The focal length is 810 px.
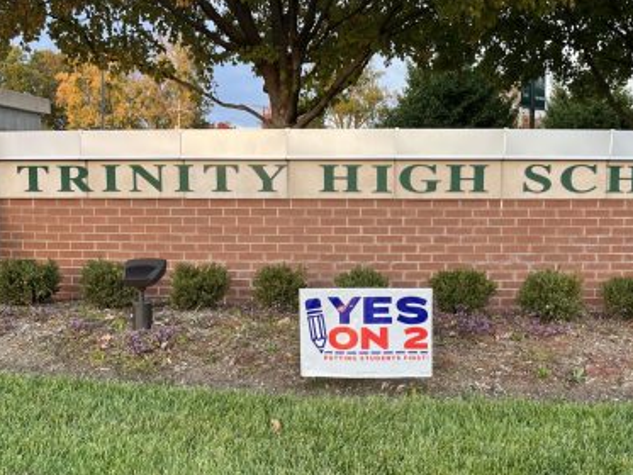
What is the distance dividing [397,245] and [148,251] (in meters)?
2.41

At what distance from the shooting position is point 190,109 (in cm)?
4464

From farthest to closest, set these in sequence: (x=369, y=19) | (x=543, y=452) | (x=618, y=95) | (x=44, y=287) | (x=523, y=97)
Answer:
1. (x=618, y=95)
2. (x=523, y=97)
3. (x=369, y=19)
4. (x=44, y=287)
5. (x=543, y=452)

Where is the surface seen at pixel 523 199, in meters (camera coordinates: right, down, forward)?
(1.97, -0.36, 7.61)

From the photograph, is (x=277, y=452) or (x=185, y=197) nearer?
(x=277, y=452)

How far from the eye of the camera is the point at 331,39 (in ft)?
44.0

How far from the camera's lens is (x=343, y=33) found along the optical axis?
13.0 metres

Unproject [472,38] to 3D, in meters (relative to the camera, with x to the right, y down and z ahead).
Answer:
(2.50, -3.19, 12.95)

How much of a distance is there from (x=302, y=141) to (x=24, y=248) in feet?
9.83

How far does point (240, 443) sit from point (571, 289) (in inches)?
151

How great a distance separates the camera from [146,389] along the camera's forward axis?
16.8 feet

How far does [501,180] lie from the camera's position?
24.9 ft

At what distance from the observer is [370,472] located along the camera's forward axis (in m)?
3.64

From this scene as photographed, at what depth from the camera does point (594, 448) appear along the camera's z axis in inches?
154

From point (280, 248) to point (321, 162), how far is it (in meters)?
0.91

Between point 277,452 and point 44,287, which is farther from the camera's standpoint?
point 44,287

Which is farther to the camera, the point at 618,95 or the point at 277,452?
the point at 618,95

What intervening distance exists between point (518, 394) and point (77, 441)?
2.70 metres

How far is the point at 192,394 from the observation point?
5.02 metres

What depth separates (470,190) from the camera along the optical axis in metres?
7.62

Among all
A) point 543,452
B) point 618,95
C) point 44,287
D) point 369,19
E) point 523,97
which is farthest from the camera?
point 618,95

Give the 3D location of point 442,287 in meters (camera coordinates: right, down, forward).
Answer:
(1.09, 0.43, 6.96)

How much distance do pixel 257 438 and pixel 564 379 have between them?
2.34m
